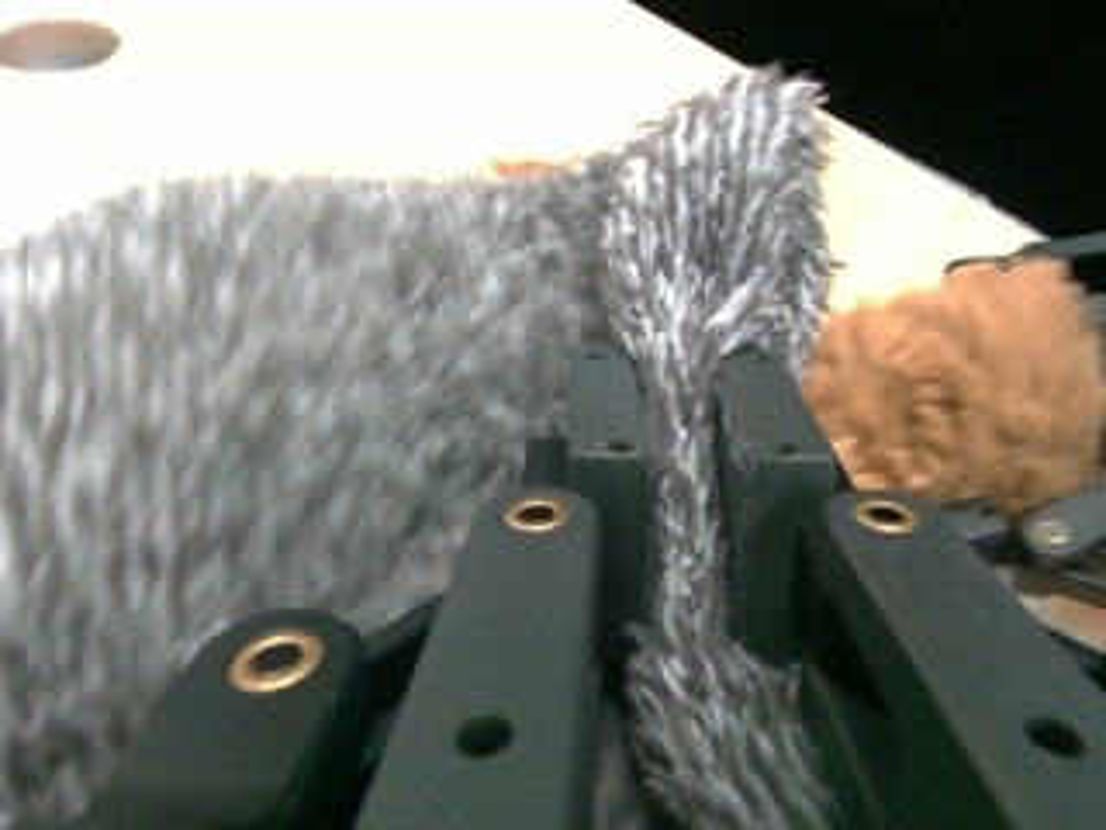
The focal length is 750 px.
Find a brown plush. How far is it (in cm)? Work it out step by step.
Position in the image: (959, 389)
Endpoints: (926, 291), (1006, 513)
Size in pixels = √((1006 − 926)² + (513 − 291)²) = 236 px
Physical size ≈ 5.2 cm
Depth = focal length × physical size ÷ size in pixels = 750 × 5.2 ÷ 236 = 16.5 cm
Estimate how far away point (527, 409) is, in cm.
11.9
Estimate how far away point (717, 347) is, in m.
0.108
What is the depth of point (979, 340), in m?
0.158
